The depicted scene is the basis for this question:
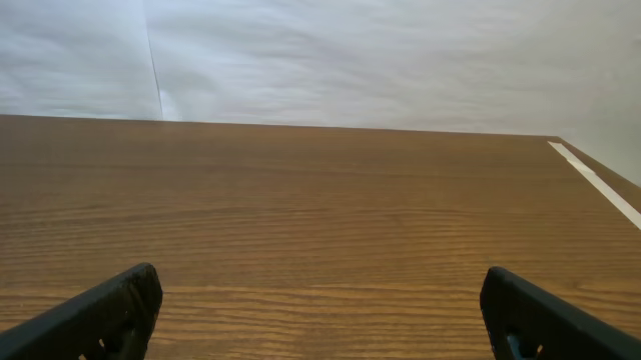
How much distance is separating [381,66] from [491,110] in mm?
254

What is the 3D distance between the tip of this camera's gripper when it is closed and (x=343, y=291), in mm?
229

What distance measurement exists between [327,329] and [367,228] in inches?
5.88

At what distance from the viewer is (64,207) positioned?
15.35 inches

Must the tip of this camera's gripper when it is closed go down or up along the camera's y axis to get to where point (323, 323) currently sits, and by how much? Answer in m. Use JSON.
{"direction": "down", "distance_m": 0.091}

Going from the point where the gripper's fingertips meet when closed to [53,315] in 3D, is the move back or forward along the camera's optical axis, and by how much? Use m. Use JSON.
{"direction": "back", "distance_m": 0.030}

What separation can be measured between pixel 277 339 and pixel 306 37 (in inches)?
18.93

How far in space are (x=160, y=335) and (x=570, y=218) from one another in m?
0.516

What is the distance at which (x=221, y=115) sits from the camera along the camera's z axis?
62.8 centimetres

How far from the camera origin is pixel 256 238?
37.0 cm

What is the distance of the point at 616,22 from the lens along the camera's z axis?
584 millimetres

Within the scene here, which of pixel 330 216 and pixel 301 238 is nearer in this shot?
pixel 301 238

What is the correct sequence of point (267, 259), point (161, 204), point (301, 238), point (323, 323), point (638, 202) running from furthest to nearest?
point (638, 202)
point (161, 204)
point (301, 238)
point (267, 259)
point (323, 323)

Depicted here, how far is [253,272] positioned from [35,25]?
21.89 inches

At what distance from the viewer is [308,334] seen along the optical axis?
0.896ft

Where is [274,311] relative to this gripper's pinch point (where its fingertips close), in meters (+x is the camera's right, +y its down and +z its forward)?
(-0.039, 0.083, 0.190)

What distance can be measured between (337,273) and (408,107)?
42.7 centimetres

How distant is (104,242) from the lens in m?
0.346

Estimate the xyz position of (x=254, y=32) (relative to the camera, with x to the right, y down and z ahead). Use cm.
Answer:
(-10.8, -25.6, 55.2)

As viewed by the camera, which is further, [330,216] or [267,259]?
[330,216]

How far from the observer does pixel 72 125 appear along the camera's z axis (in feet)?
1.895

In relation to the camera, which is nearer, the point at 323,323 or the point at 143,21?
the point at 323,323

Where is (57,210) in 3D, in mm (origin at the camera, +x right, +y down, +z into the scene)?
(-308, 32, 384)

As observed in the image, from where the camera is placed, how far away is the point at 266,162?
0.520 metres

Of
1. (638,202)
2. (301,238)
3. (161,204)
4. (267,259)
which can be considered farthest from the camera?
(638,202)

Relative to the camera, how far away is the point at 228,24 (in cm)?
54.3

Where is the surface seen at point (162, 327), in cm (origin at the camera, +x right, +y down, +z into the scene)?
(-12.9, 11.9, 26.9)
